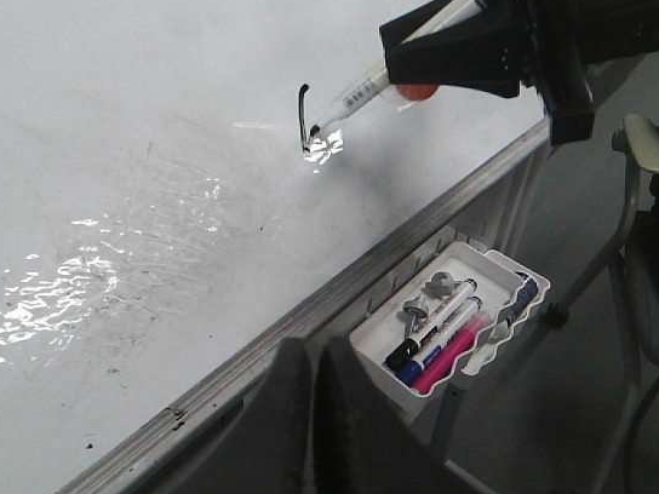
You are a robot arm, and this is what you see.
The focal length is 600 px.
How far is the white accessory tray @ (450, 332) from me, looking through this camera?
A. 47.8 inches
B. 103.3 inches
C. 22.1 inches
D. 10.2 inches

C

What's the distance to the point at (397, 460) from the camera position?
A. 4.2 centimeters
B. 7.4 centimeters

B

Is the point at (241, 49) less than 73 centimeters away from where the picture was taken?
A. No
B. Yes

B

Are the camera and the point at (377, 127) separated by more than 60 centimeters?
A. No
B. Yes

A

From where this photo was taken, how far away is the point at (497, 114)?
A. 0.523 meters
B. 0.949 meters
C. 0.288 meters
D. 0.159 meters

A

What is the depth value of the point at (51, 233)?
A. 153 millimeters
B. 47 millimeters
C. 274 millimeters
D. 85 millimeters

C

